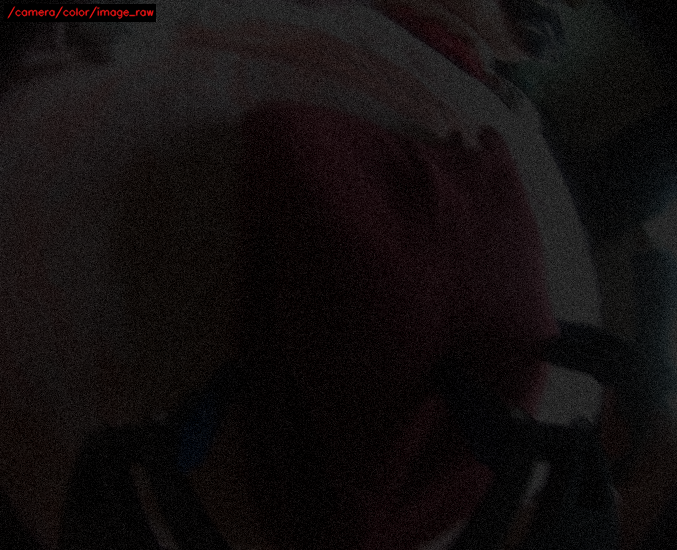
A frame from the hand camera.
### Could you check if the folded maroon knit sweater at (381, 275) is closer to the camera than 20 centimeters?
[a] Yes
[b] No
a

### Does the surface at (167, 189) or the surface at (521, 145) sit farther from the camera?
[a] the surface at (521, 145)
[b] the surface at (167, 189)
a

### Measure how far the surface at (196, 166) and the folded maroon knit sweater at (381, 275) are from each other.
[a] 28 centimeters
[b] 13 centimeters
b

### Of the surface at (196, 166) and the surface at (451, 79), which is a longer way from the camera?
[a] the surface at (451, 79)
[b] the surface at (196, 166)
a

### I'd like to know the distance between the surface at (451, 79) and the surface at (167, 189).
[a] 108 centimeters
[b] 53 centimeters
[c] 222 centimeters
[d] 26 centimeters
b

